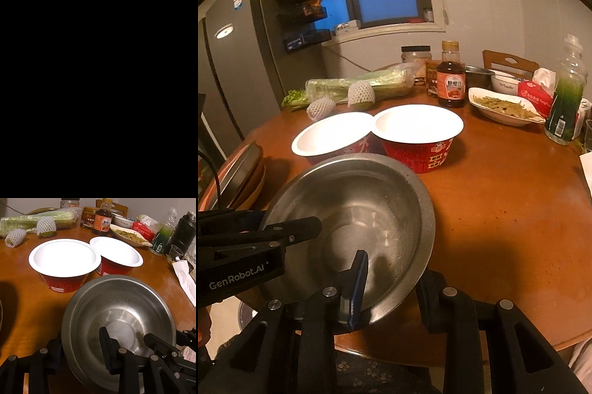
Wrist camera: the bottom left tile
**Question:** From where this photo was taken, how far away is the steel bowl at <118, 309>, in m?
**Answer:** roughly 0.155 m

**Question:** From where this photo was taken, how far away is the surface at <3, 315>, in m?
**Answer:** roughly 0.116 m

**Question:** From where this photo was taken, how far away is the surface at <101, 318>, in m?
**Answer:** roughly 0.144 m

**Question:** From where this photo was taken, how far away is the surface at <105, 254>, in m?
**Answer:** roughly 0.232 m

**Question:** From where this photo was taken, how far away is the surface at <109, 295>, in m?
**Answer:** roughly 0.145 m

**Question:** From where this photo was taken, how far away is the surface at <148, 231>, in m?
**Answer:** roughly 0.397 m

